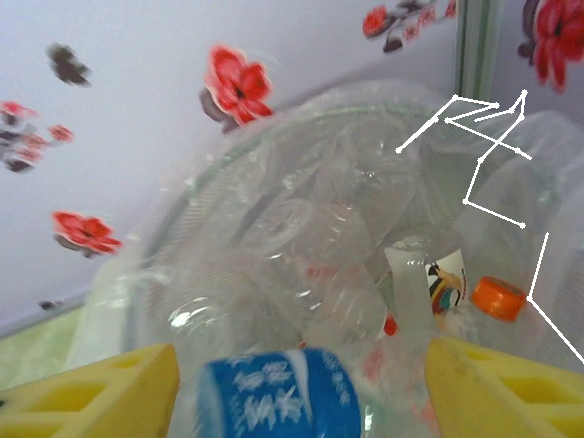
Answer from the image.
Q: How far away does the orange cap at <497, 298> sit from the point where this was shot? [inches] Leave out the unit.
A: 9.3
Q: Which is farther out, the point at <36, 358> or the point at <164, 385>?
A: point at <36, 358>
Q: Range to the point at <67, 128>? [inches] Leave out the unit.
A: 16.1
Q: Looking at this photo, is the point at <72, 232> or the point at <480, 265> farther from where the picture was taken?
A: point at <72, 232>
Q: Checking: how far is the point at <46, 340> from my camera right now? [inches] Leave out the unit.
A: 24.0
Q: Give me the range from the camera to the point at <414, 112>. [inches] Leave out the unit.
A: 9.7
